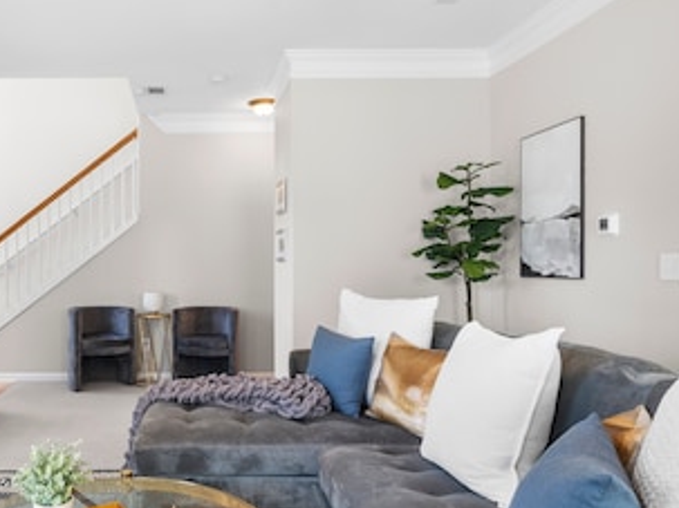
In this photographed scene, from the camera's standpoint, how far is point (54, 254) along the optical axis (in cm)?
641

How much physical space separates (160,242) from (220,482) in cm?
459

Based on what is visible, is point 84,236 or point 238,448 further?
point 84,236

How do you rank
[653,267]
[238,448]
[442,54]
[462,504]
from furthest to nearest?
[442,54]
[653,267]
[238,448]
[462,504]

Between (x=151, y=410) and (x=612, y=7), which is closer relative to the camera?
(x=151, y=410)

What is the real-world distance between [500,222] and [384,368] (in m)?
1.73

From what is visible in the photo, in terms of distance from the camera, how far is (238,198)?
6.96 meters

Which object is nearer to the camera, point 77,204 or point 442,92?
point 442,92

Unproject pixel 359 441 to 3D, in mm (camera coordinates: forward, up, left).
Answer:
(2750, -818, -66)

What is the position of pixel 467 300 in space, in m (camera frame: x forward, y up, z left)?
(4.76, -0.35, -0.85)

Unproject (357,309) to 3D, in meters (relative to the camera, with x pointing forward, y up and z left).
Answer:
(3.60, -0.32, -0.07)

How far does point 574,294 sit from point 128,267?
449cm

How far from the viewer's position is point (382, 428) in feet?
9.46

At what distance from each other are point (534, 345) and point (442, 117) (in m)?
2.96

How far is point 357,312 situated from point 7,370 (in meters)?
4.51

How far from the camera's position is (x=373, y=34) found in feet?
14.1

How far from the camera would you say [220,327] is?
6.42 meters

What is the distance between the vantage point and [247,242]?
6974 mm

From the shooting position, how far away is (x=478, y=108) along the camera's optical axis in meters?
4.90

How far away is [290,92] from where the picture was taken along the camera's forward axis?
463cm

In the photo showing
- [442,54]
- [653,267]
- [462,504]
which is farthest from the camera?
[442,54]

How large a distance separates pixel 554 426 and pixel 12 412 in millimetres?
4231

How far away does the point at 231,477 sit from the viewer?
255 centimetres
